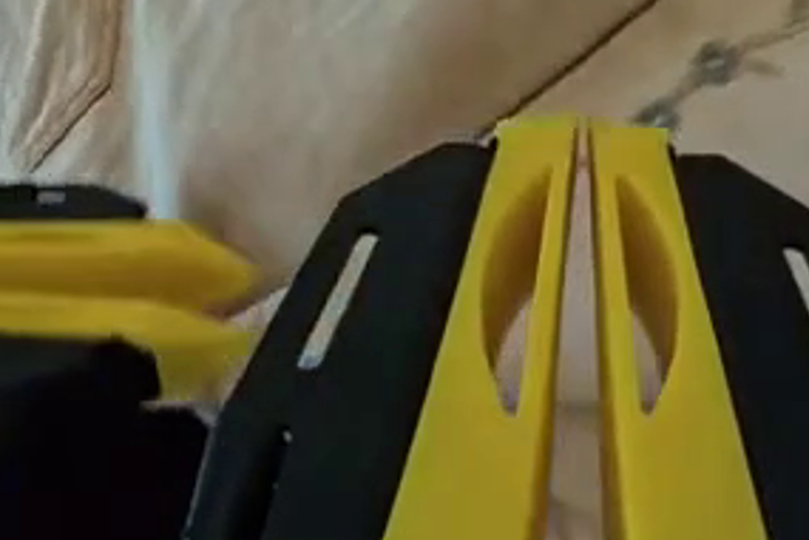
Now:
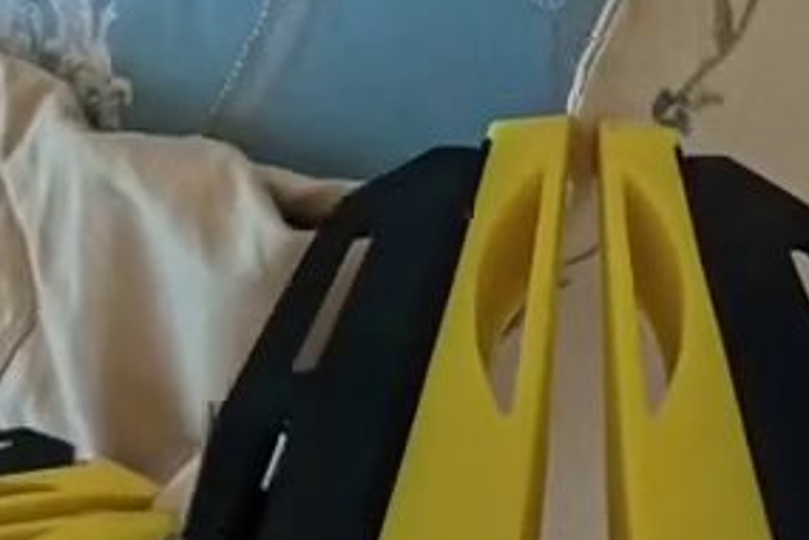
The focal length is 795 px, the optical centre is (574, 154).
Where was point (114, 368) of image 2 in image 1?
[228, 98]
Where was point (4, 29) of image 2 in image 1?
out of view
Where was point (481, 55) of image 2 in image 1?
out of view
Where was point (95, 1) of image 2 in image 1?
out of view
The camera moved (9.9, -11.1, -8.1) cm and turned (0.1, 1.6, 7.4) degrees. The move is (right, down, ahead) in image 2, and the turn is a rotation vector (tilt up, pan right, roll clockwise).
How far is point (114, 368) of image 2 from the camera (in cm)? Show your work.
Same point in image 1: (228, 98)
Lens distortion: too large to triangulate
Depth by eye ≈ 35.7 cm
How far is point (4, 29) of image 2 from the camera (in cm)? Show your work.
Same point in image 1: out of view, so can't triangulate
Depth by eye ≈ 50.5 cm
